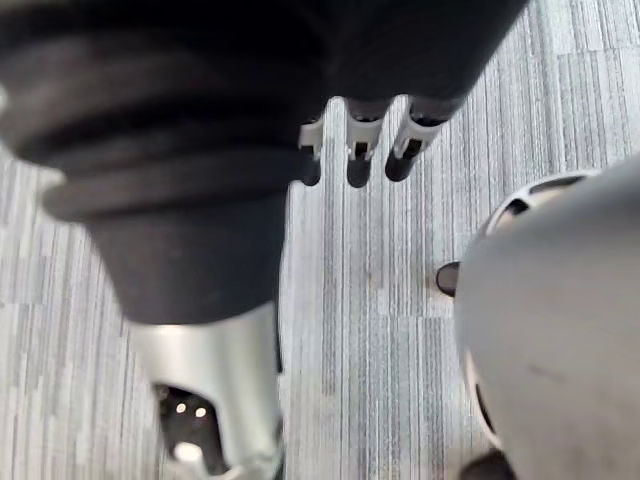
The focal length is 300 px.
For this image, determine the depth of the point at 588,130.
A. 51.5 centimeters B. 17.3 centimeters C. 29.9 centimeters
A. 51.5 centimeters
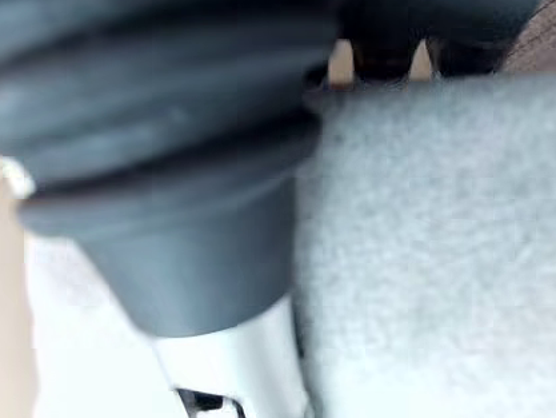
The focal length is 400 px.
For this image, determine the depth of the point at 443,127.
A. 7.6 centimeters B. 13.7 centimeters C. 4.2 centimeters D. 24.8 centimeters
A. 7.6 centimeters
